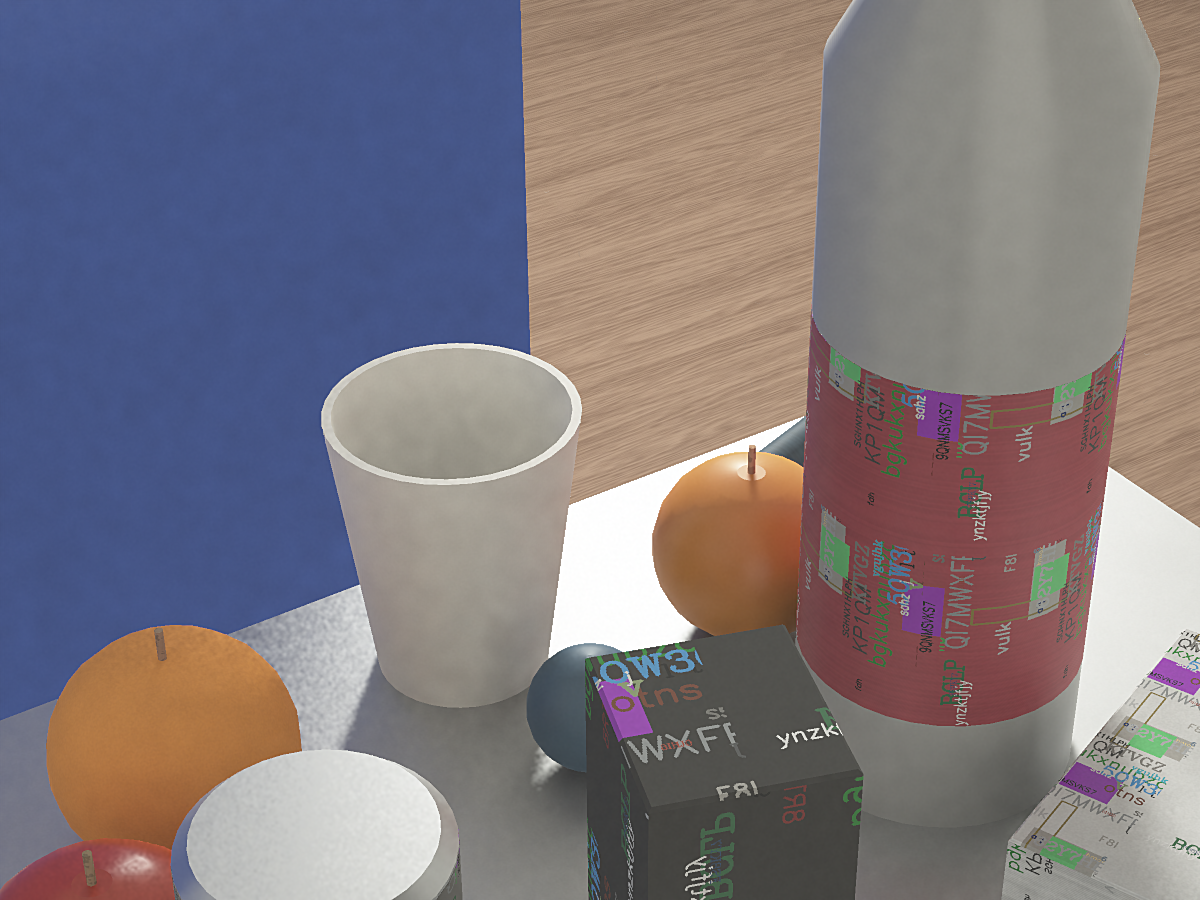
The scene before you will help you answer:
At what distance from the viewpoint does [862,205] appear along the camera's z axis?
2.060ft

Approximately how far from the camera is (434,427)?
78.8 cm

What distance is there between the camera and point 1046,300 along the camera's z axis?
2.055 feet

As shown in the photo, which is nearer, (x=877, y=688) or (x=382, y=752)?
(x=877, y=688)

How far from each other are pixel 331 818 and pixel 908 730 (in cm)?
21.7

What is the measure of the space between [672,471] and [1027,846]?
0.861 ft

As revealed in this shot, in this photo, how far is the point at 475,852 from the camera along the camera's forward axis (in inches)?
28.31

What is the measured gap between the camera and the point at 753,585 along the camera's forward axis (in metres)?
0.767

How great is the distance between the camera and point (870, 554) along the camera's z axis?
681 mm

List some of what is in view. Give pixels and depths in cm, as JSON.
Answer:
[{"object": "cup", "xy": [461, 538], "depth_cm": 72.6}]

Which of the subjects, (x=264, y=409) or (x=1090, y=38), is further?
(x=264, y=409)

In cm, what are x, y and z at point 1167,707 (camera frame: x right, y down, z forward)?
(16.8, 7.6, 71.0)

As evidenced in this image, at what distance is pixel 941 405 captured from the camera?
2.112ft

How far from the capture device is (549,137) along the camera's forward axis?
3099mm

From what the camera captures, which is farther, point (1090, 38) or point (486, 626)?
point (486, 626)

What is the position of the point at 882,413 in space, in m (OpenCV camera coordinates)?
(0.077, -0.010, 0.654)

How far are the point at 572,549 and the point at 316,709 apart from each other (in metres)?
0.119

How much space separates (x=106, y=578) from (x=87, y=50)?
28.2 centimetres
